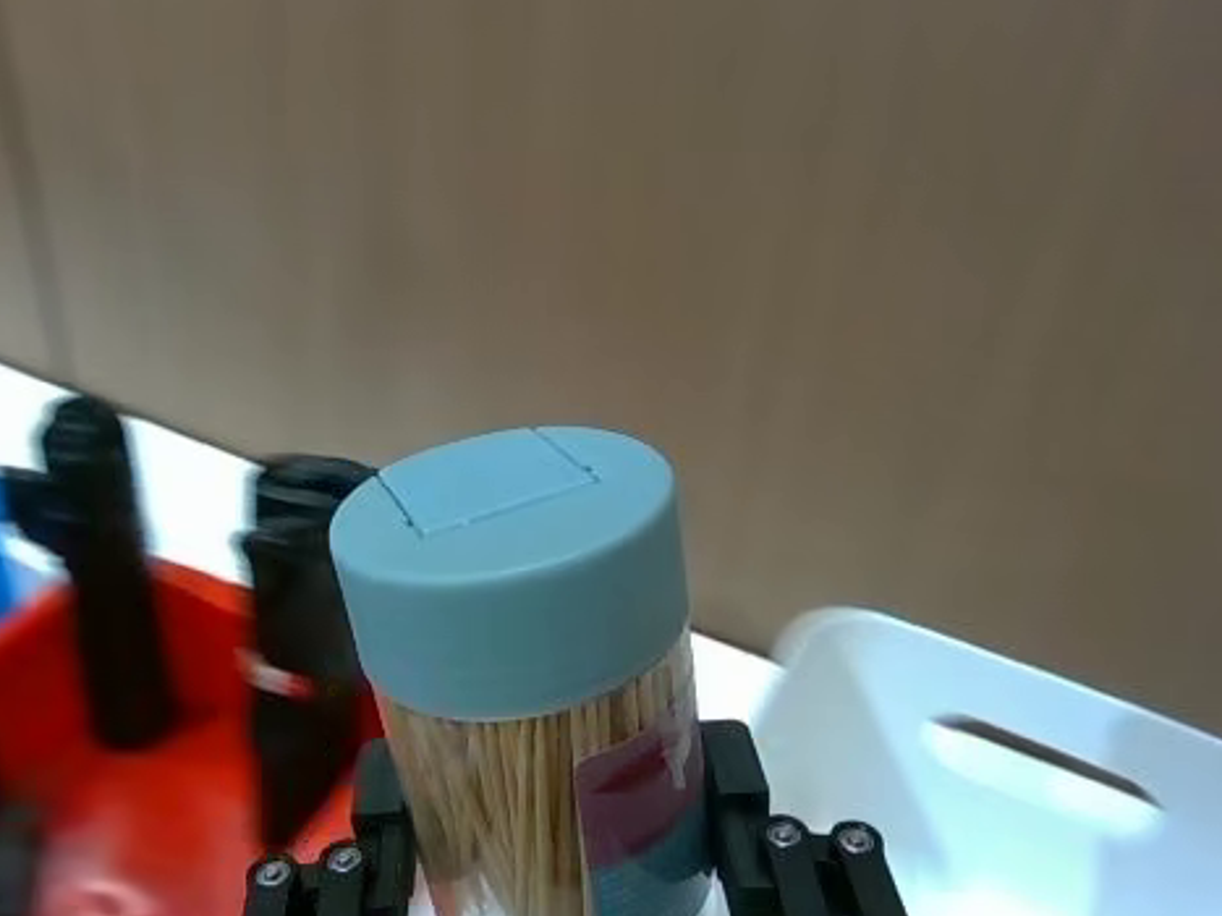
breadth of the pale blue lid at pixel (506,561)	1.7 inches
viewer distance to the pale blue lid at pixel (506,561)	4.7 inches
